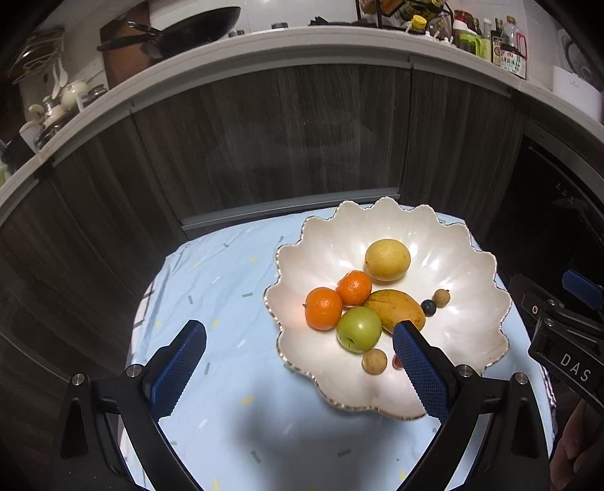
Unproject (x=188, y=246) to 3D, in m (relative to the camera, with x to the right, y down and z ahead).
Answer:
(-0.206, -0.019, 0.399)

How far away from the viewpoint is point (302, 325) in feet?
0.830

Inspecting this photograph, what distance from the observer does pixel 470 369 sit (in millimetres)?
61

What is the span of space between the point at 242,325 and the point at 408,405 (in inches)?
8.53

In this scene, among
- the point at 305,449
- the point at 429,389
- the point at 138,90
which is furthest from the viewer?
the point at 138,90

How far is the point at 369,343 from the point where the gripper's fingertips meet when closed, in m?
0.125

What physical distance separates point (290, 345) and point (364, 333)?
0.075m

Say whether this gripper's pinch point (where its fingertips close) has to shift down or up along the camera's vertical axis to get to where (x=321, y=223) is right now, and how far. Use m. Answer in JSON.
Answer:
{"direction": "up", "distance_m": 0.081}

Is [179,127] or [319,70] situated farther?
[179,127]

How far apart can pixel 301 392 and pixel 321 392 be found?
71 millimetres

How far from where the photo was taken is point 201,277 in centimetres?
34.5

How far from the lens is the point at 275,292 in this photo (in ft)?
0.807

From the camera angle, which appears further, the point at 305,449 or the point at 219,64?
the point at 219,64

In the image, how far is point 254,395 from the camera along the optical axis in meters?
0.221

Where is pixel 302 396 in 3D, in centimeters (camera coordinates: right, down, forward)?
(0.4, 15.0, 21.8)

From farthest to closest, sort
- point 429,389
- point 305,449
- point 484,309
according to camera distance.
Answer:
point 484,309
point 305,449
point 429,389

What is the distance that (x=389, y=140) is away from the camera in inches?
17.75

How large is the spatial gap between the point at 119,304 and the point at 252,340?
74.3 centimetres

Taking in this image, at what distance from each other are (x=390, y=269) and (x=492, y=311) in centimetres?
14.5

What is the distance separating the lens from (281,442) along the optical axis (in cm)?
18.3

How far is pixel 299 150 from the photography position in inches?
18.15

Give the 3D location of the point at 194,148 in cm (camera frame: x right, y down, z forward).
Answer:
(-22.5, -23.3, 42.3)

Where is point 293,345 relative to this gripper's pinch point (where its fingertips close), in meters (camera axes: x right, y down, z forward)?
(-0.005, 0.051, 0.082)

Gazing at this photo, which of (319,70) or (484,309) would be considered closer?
(484,309)

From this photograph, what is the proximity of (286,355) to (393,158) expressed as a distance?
49.6 cm

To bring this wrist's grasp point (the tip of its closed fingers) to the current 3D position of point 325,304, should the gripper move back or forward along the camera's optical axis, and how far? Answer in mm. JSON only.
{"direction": "forward", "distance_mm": 112}

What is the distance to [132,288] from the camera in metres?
0.741
